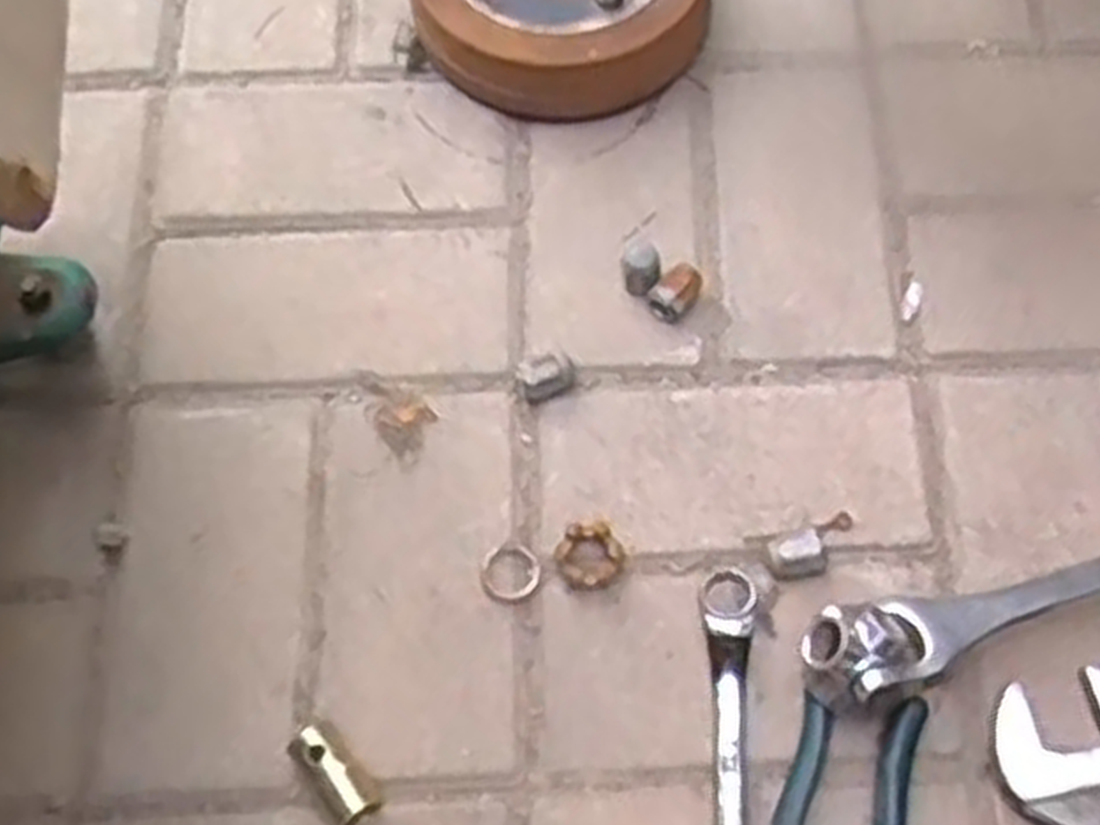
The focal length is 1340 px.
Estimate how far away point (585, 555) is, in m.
0.63
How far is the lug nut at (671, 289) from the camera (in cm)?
69.1
